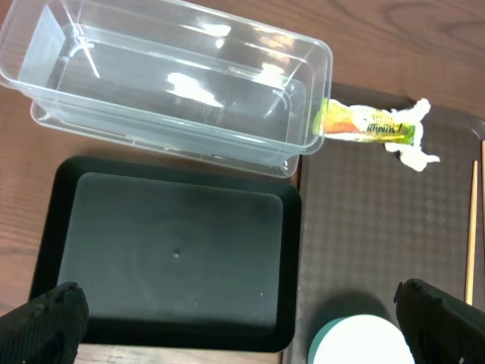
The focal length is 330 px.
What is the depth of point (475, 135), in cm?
48.6
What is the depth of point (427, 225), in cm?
44.0
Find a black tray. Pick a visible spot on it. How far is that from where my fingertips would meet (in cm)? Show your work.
Where the fingertips would meet: at (235, 298), depth ≈ 9.5 cm
Black tray: at (174, 239), depth ≈ 38.4 cm
Ahead = object depth - fingertip depth = 38.4 - 9.5 = 28.9 cm
Right of the fingertips ≈ -7.4 cm
Down from the fingertips ≈ 3.2 cm
Straight-line distance = sqrt(ahead^2 + right^2 + down^2) = sqrt(28.9^2 + (-7.4)^2 + 3.2^2) = 30.0 cm
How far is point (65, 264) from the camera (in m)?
0.359
